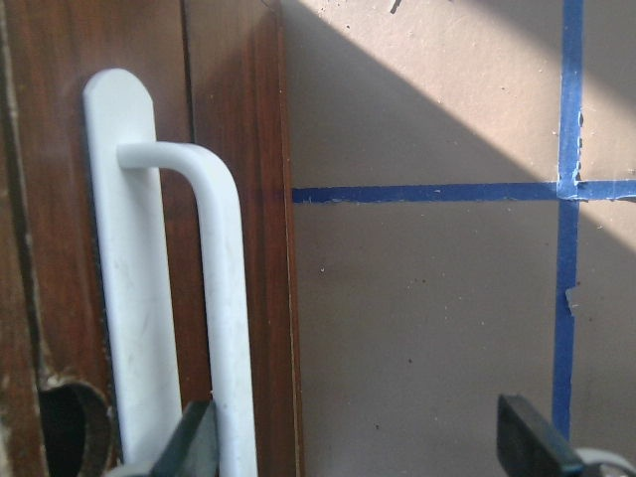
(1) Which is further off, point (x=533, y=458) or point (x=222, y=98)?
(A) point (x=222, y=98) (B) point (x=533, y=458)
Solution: A
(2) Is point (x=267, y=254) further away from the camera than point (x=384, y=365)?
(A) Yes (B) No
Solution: B
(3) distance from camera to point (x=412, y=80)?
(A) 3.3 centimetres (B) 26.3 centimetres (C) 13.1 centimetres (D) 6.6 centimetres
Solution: B
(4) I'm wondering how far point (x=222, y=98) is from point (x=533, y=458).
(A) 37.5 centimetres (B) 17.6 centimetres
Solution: B
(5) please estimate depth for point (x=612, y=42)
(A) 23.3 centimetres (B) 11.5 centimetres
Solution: A
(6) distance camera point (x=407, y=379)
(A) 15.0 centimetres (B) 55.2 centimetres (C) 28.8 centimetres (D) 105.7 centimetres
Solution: C
